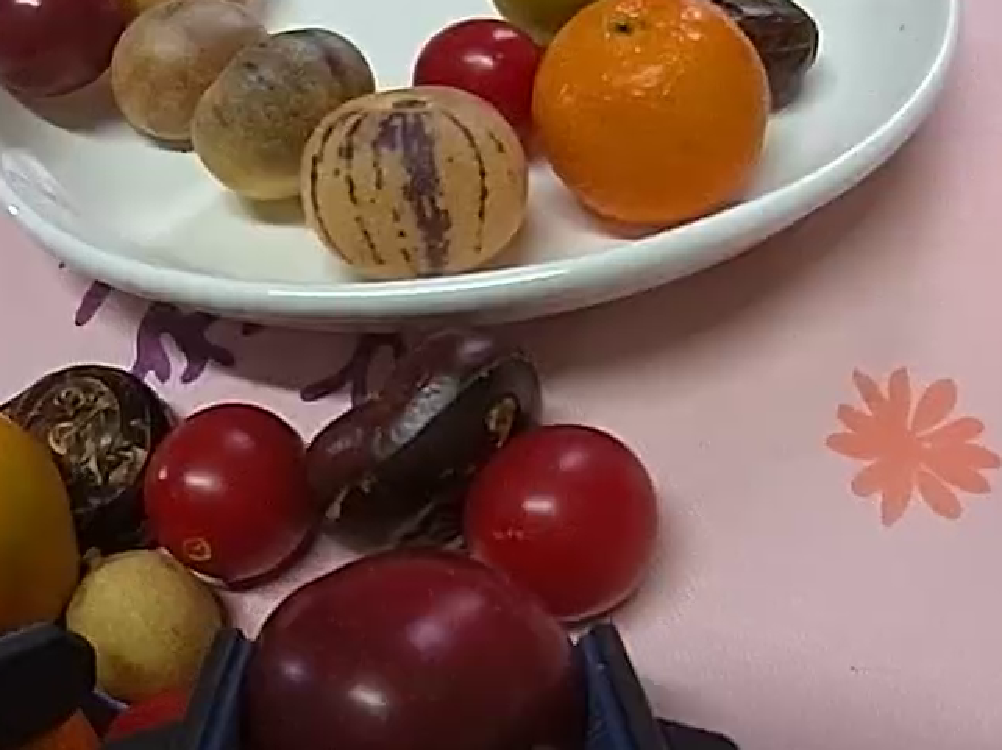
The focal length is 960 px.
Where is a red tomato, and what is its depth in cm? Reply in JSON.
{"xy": [561, 509], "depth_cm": 13.9}
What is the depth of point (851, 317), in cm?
17.8
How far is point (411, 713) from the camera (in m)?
0.101
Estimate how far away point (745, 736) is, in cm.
13.8
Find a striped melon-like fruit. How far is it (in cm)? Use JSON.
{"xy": [414, 178], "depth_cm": 16.0}
